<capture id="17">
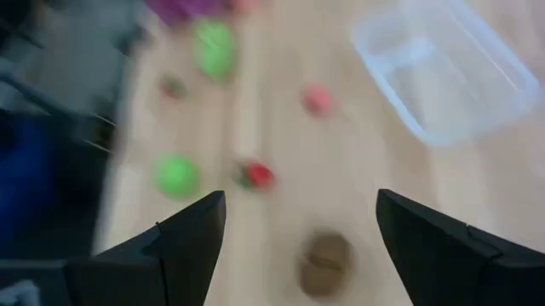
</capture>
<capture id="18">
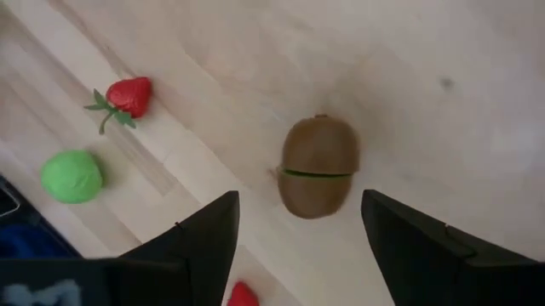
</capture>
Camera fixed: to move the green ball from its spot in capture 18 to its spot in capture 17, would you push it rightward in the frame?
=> Yes
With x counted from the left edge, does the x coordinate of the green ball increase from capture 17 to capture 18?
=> No
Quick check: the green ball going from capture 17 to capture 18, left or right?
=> Left
